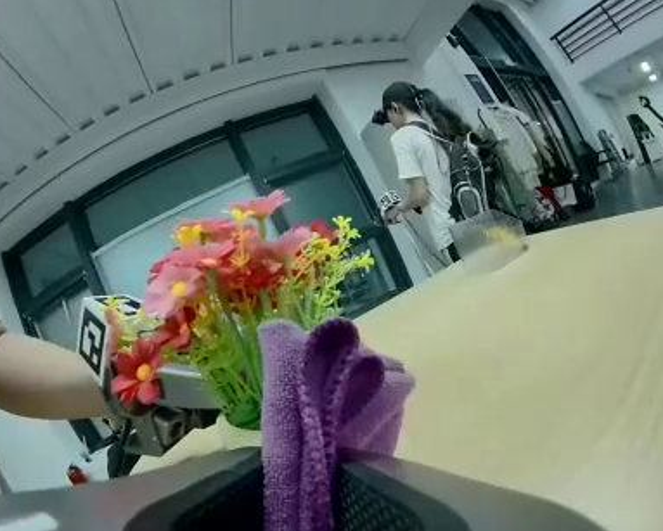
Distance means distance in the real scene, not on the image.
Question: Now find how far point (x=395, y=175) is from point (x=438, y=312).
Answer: Best guess: 80.1 inches.

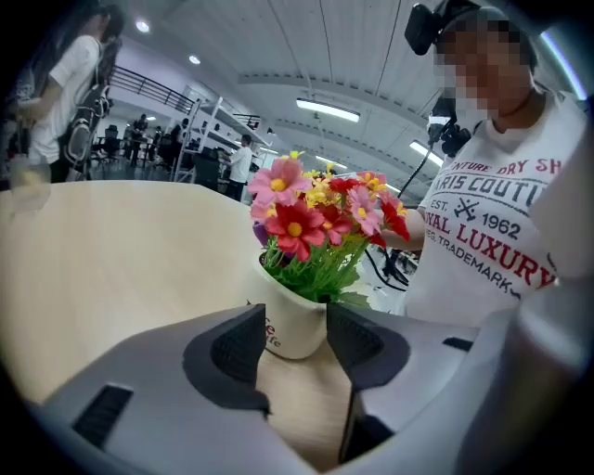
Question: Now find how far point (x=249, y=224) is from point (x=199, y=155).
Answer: Best guess: 87.5 inches.

